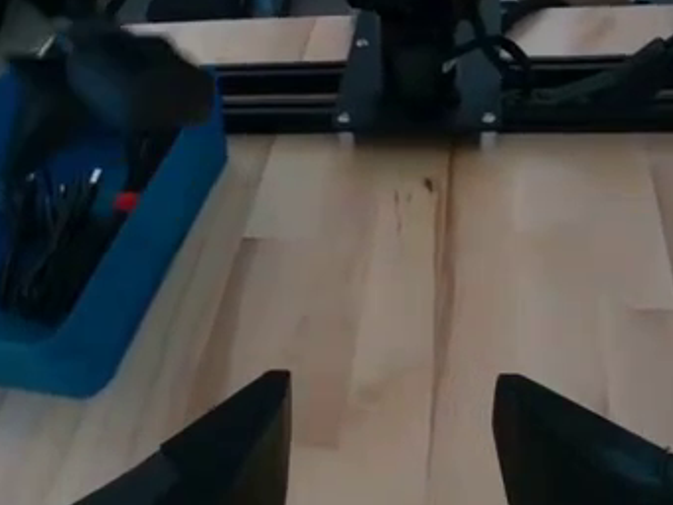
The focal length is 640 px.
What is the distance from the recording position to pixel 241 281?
1.390 ft

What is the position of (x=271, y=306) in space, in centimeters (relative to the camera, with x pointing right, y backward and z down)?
(-4.1, -40.6, 3.5)

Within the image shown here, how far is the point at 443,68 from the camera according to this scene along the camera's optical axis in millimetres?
472

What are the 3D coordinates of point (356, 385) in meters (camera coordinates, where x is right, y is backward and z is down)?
(0.011, -0.359, 0.076)

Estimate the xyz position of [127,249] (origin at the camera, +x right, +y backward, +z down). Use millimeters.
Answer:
(-125, -384, -1)

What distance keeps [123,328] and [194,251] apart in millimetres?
83

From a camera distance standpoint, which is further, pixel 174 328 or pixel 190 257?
pixel 190 257

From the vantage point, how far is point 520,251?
413mm

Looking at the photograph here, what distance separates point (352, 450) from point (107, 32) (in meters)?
0.229

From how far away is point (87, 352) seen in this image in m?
0.358

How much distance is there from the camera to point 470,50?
473 mm

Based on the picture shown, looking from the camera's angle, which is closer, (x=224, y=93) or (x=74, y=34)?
(x=74, y=34)

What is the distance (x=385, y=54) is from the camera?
471 mm

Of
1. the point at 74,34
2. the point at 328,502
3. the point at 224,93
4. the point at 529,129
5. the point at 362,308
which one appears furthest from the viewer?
the point at 224,93

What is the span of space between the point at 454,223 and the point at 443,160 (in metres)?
0.069

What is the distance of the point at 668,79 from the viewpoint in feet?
1.467

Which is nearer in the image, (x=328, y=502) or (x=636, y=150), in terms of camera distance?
(x=328, y=502)

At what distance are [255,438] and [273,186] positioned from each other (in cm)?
41.7

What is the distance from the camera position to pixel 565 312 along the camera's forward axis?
0.375 m

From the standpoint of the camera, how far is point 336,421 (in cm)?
34.4

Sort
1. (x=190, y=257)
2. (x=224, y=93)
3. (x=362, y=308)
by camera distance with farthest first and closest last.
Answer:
1. (x=224, y=93)
2. (x=190, y=257)
3. (x=362, y=308)

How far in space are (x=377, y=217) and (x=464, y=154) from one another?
9.0 cm

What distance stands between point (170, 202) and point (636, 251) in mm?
303
